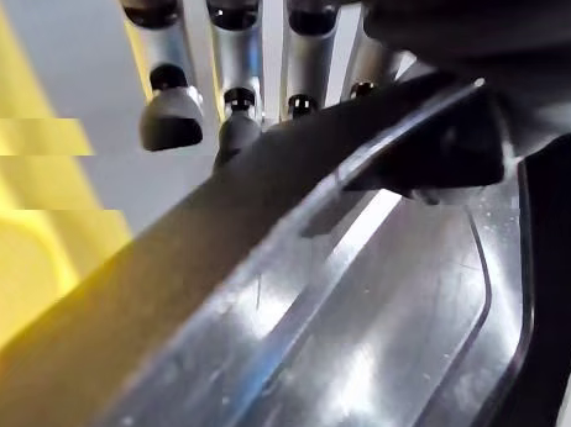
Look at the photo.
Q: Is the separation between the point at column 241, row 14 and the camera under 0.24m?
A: Yes
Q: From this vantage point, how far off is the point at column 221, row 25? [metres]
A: 0.130m
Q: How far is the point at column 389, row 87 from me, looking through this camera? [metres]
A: 0.080m
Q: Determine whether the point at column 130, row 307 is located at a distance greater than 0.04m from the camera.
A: Yes
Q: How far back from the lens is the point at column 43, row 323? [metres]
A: 0.064m
